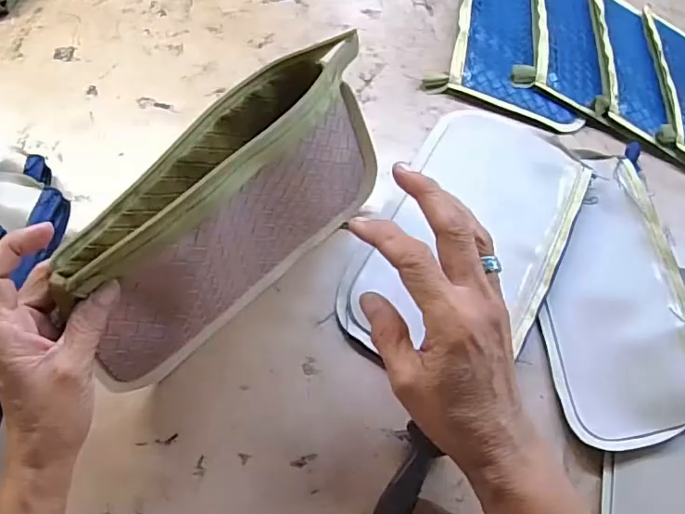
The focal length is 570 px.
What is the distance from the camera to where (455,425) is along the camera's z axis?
24.9 centimetres

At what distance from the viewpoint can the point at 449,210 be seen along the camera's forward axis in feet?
0.856

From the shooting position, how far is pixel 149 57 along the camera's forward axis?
481mm

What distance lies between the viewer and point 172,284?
0.285 metres

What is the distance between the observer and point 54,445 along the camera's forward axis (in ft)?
0.771

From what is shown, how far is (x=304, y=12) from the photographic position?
0.513 m

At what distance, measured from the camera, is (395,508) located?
29.8 centimetres

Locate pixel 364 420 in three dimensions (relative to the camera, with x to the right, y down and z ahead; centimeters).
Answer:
(1.5, 9.7, 33.6)

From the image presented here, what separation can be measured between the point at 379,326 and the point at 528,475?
0.334ft

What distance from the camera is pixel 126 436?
1.042 feet

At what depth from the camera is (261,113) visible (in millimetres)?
322

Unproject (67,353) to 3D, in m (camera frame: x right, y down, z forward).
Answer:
(-0.126, 0.043, 0.238)

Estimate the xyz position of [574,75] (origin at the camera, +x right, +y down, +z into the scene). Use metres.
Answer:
(0.217, -0.168, 0.468)

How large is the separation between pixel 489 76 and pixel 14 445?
1.451 ft
